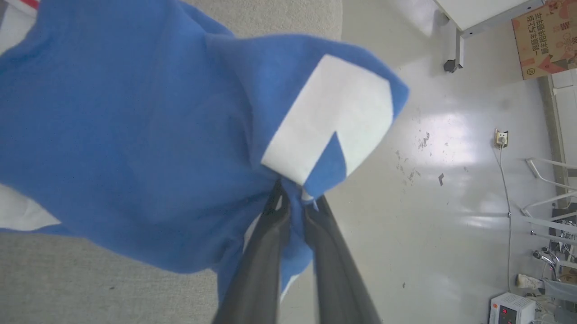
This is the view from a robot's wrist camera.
Compared with the garment seen at <135, 134>, the point at <378, 240> is farther from the lens by 23.7 inches.
In this image, the point at <459, 86> is behind the point at <70, 312> by roughly 38.5 inches.
From the viewpoint of this photo, the point at <285, 15> is 8.4 inches away.
The point at <122, 303> has a depth from the camera of 5.6 inches.
Along the camera's viewing axis, the point at <183, 295> is 6.3 inches out.
The point at <125, 270> has a depth from the camera of 5.6 inches.
